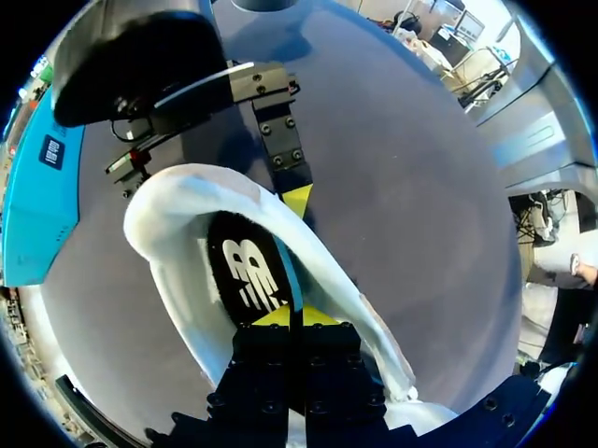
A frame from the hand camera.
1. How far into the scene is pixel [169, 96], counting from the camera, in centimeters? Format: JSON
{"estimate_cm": 6.8}
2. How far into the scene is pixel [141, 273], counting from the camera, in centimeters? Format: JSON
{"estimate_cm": 15.3}
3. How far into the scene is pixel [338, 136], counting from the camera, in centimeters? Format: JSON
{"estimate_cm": 18.1}
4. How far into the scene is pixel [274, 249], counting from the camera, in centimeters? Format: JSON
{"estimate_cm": 11.1}
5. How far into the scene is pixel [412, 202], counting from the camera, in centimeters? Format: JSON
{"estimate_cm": 17.9}
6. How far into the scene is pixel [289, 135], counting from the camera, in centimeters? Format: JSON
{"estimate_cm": 10.4}
